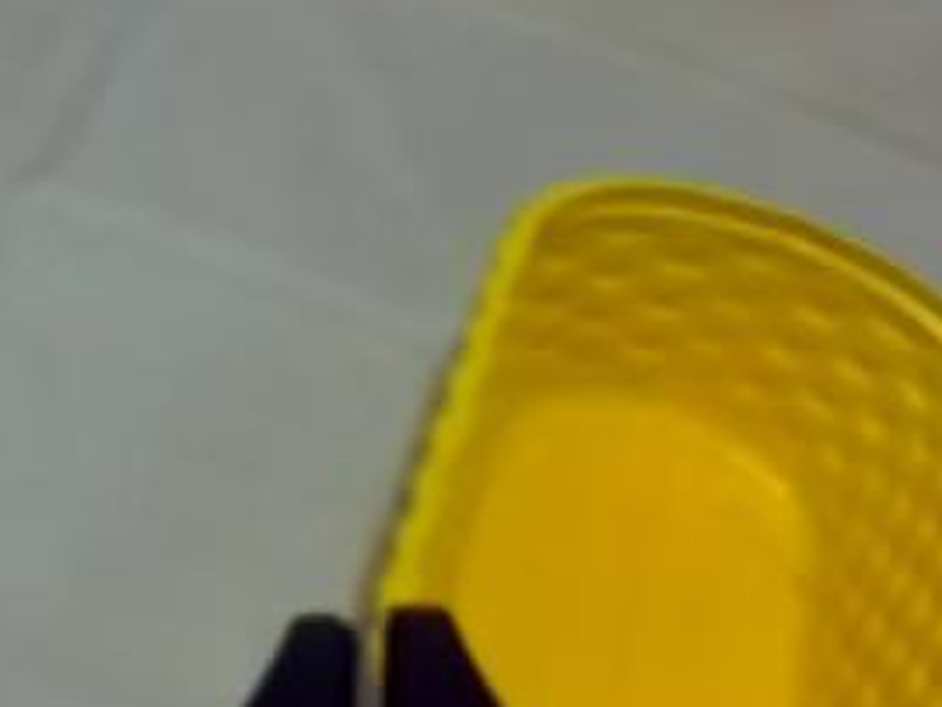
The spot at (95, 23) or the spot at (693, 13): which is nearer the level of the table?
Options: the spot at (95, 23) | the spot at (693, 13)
the spot at (95, 23)
